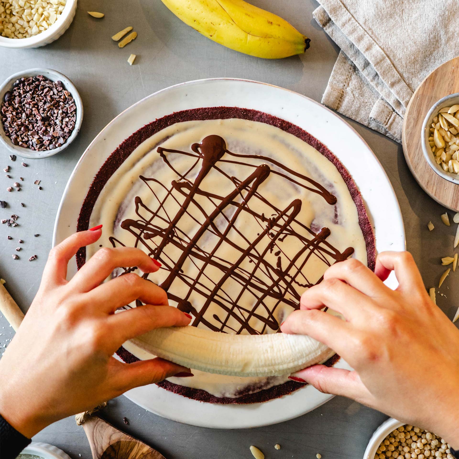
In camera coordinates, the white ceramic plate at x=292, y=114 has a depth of 43.0 centimetres.
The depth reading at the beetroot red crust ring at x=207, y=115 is 43.2 centimetres.
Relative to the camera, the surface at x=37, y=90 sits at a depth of 43.5 centimetres.
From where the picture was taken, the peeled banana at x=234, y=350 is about 38.1 centimetres away.
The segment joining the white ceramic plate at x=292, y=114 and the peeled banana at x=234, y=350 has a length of 20.1 centimetres.
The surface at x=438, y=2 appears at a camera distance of 42.4 centimetres.
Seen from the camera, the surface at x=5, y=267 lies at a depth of 45.5 centimetres.
